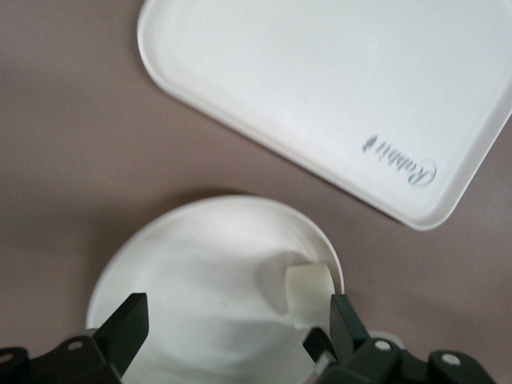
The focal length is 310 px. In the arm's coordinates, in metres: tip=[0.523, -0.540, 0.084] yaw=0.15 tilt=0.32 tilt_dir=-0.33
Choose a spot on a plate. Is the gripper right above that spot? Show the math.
Plate: at (208, 280)
Spot straight below the gripper: (214, 251)
Error right in the image: about -0.006 m
Error up in the image: about -0.024 m
Image right, in the arm's axes = (cos(yaw), sin(yaw)) = (cos(0.15), sin(0.15)) = (0.989, 0.149)
Image up, in the arm's axes = (-sin(yaw), cos(yaw)) = (-0.149, 0.989)
Move = error right * image right + error up * image up = -0.006 * (0.989, 0.149) + (-0.024) * (-0.149, 0.989) = (-0.002, -0.025) m
New position = tip + move = (0.523, -0.540) + (-0.002, -0.025) = (0.521, -0.565) m
Length of the move = sqrt((-0.002)^2 + (-0.025)^2) = 0.025 m
Lined up (within 0.02 m)? 0.025 >= 0.02, so no
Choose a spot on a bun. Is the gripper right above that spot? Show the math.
Bun: at (309, 289)
Spot straight below the gripper: (214, 251)
Error right in the image: about 0.072 m
Error up in the image: about -0.035 m
Image right, in the arm's axes = (cos(yaw), sin(yaw)) = (cos(0.15), sin(0.15)) = (0.989, 0.149)
Image up, in the arm's axes = (-sin(yaw), cos(yaw)) = (-0.149, 0.989)
Move = error right * image right + error up * image up = 0.072 * (0.989, 0.149) + (-0.035) * (-0.149, 0.989) = (0.076, -0.024) m
New position = tip + move = (0.523, -0.540) + (0.076, -0.024) = (0.599, -0.564) m
Length of the move = sqrt(0.076^2 + (-0.024)^2) = 0.080 m
Lined up (within 0.02 m)? 0.080 >= 0.02, so no
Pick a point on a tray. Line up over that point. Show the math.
Tray: at (321, 87)
Spot straight below the gripper: (214, 251)
Error right in the image: about 0.087 m
Error up in the image: about 0.122 m
Image right, in the arm's axes = (cos(yaw), sin(yaw)) = (cos(0.15), sin(0.15)) = (0.989, 0.149)
Image up, in the arm's axes = (-sin(yaw), cos(yaw)) = (-0.149, 0.989)
Move = error right * image right + error up * image up = 0.087 * (0.989, 0.149) + 0.122 * (-0.149, 0.989) = (0.068, 0.134) m
New position = tip + move = (0.523, -0.540) + (0.068, 0.134) = (0.591, -0.406) m
Length of the move = sqrt(0.068^2 + 0.134^2) = 0.150 m
Already lined up (within 0.02 m)? 0.150 >= 0.02, so no
